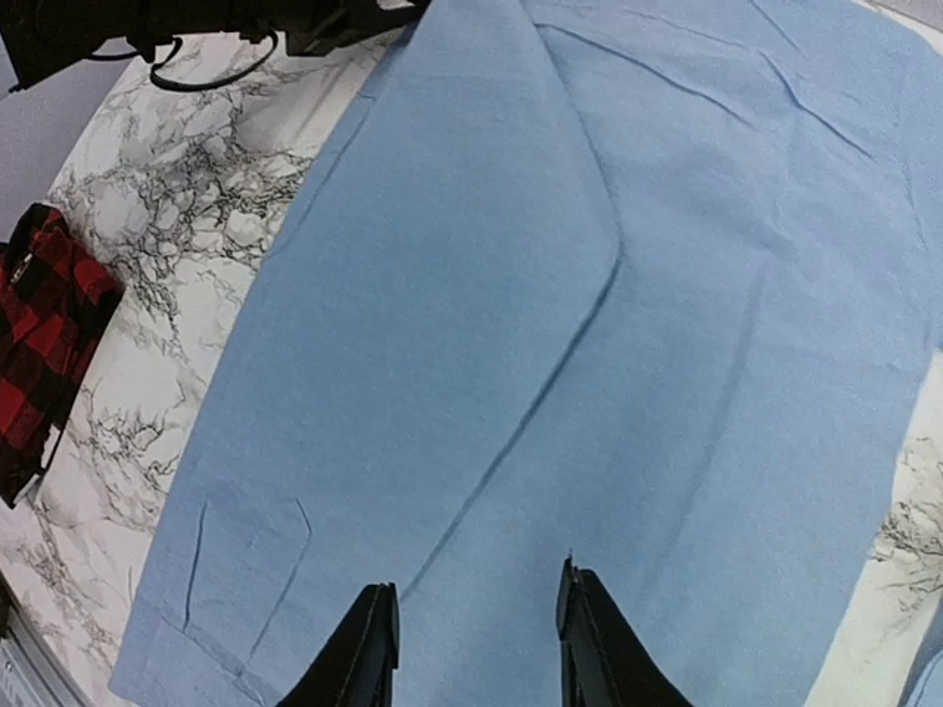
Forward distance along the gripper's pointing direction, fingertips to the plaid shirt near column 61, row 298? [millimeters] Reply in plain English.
Along the tool axis, the plaid shirt near column 61, row 298 sits beyond the tool tip by 250mm.
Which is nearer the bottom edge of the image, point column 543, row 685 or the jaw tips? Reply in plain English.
Point column 543, row 685 is closer to the bottom edge than the jaw tips.
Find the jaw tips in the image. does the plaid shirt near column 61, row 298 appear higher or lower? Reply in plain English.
In the image, the plaid shirt near column 61, row 298 appears higher than the jaw tips.
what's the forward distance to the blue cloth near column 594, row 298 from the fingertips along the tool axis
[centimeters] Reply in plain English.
Ignoring sideways offset, the blue cloth near column 594, row 298 is ahead of the fingertips along the approach axis by 15.3cm.
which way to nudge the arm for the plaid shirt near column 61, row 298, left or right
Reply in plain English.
In this image, the plaid shirt near column 61, row 298 sits on the gripper's left.
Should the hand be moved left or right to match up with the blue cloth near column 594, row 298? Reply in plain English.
Measured against the claw, the blue cloth near column 594, row 298 lies right.
